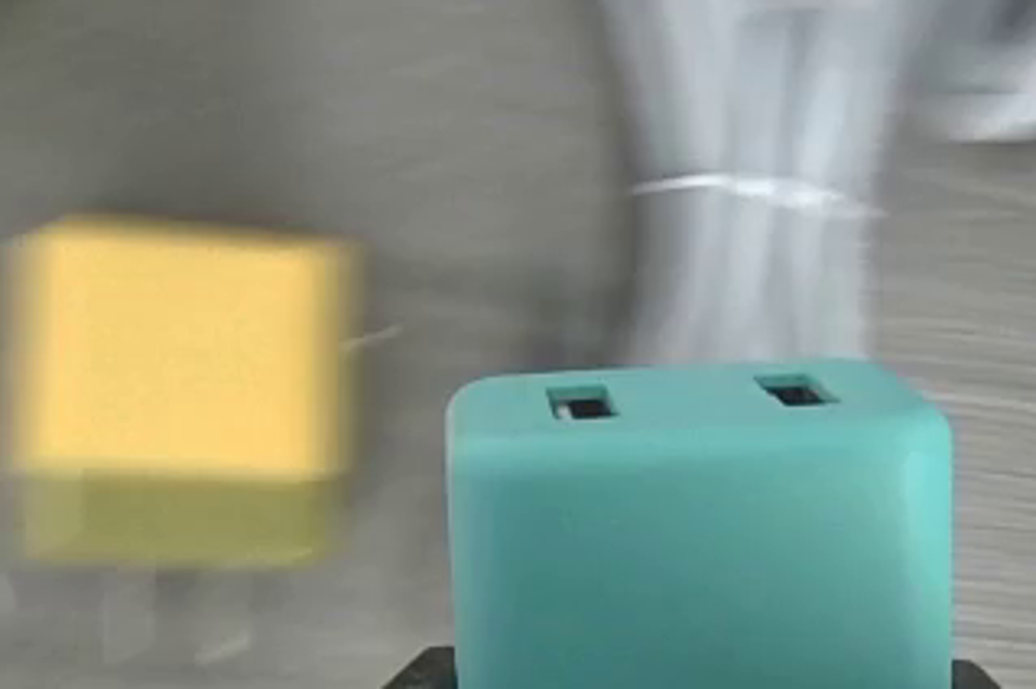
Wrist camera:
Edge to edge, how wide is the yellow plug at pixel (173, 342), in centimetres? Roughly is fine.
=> around 4 cm
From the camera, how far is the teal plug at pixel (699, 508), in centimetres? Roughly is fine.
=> around 11 cm
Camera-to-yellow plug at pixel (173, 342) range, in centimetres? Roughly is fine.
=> around 19 cm
